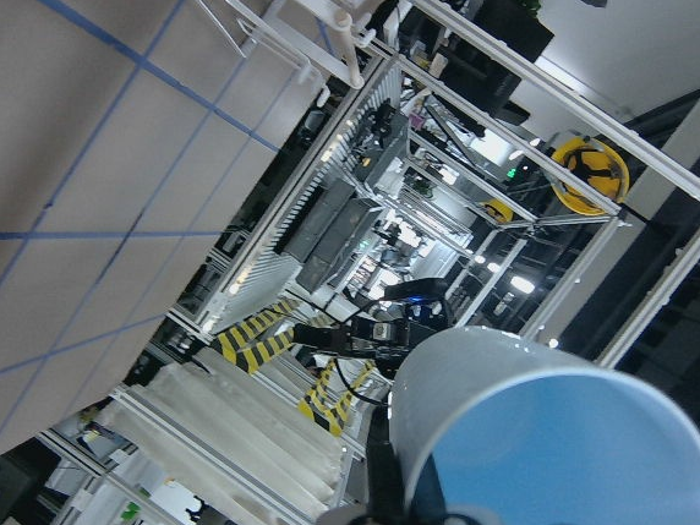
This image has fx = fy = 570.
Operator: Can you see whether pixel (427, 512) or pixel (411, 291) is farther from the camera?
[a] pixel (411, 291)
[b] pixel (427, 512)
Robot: [a] pixel (411, 291)
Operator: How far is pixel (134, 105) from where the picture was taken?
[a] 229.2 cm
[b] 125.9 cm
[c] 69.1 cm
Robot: [c] 69.1 cm
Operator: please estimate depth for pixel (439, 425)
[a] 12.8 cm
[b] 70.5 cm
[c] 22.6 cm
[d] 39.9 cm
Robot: [a] 12.8 cm
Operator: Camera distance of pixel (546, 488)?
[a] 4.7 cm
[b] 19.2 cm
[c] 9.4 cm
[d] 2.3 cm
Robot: [b] 19.2 cm
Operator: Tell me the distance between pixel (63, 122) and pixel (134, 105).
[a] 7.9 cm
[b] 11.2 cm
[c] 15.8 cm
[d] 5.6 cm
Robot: [b] 11.2 cm
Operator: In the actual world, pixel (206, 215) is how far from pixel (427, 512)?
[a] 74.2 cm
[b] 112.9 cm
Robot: [b] 112.9 cm
